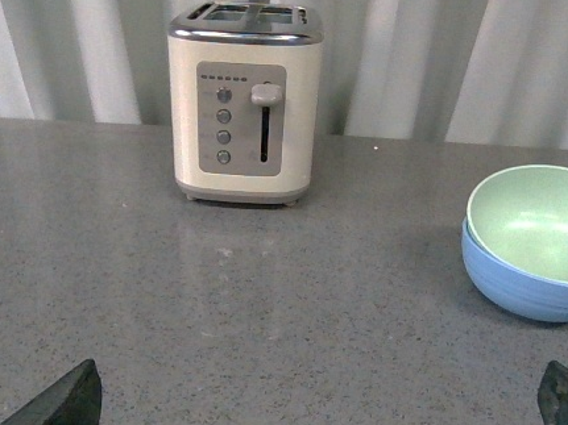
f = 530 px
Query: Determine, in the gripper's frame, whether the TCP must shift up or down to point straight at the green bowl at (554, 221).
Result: Move down.
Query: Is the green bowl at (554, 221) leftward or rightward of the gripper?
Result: Should be right.
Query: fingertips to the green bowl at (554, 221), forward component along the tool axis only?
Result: Approximately 34.6 cm.
